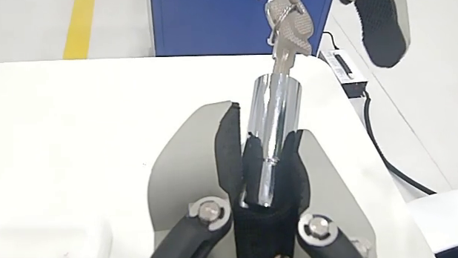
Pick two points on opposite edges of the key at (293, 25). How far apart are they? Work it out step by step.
True size ≈ 1.8 cm
Opposite edges: (271, 28), (313, 24)
Size in the image = √((313 − 271)² + (28 − 24)²) = 42 px
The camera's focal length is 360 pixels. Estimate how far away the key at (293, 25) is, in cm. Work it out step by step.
Distance = focal length × true size / size in the image = 360 × 1.8 / 42 = 15.4 cm
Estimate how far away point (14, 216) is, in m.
0.392
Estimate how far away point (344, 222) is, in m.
0.092
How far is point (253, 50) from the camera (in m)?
1.337
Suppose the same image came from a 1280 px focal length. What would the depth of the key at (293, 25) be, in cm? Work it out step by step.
Distance = focal length × true size / size in the image = 1280 × 1.8 / 42 = 54.9 cm
